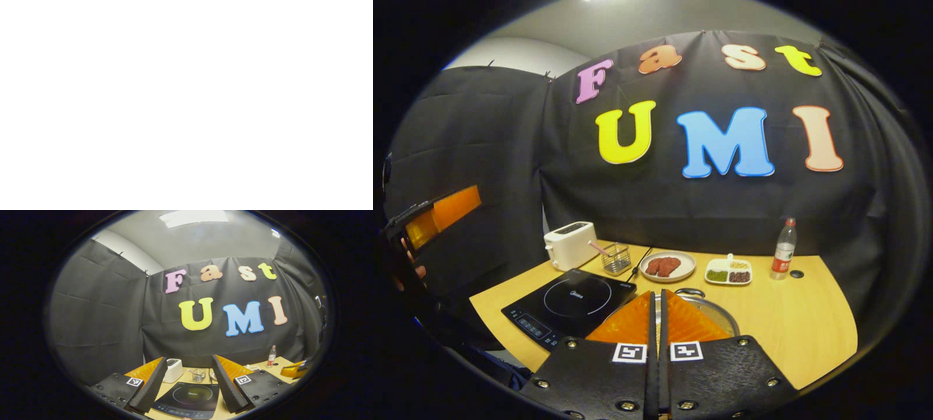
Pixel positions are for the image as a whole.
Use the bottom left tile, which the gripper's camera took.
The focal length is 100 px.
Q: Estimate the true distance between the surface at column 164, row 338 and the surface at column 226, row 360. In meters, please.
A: 0.919
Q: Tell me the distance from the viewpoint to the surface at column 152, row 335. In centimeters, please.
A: 100.2
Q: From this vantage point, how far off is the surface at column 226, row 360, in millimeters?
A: 119
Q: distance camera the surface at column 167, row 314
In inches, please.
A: 39.8
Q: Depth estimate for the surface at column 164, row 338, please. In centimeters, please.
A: 96.3
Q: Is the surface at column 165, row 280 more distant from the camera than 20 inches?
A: Yes.
